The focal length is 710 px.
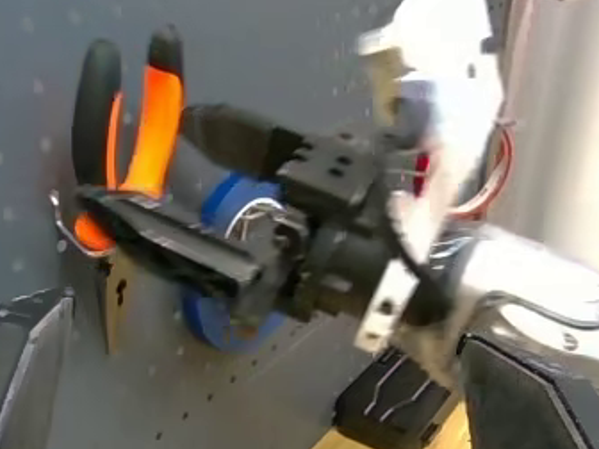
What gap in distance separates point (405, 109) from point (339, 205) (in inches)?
1.71

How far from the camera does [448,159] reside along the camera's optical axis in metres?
0.279

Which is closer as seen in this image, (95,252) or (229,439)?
(95,252)

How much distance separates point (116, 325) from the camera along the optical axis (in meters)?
0.345

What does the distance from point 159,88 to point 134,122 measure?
0.043m

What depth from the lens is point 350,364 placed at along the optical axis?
1.961 feet

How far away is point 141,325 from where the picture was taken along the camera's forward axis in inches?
14.36

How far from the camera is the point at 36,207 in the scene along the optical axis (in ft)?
0.987

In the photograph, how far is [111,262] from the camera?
0.325 meters

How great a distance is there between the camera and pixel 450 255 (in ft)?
1.029

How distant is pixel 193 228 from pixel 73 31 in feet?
0.357

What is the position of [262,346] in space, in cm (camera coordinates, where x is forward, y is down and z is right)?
(46.7, 8.2, -2.5)

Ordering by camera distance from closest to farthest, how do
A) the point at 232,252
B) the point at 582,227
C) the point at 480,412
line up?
the point at 480,412 → the point at 232,252 → the point at 582,227

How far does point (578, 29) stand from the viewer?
868 millimetres

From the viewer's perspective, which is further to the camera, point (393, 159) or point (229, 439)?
point (229, 439)

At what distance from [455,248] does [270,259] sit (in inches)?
3.43

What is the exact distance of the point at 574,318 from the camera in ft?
0.990

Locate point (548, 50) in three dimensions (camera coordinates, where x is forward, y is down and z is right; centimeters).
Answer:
(89.4, -20.5, 29.3)

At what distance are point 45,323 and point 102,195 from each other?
179mm

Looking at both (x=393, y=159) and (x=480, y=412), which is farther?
(x=393, y=159)

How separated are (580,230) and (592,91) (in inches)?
7.01

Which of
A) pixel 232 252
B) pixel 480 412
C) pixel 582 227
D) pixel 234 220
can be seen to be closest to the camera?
pixel 480 412

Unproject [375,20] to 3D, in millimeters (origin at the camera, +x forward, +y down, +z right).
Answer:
(526, -144, 52)
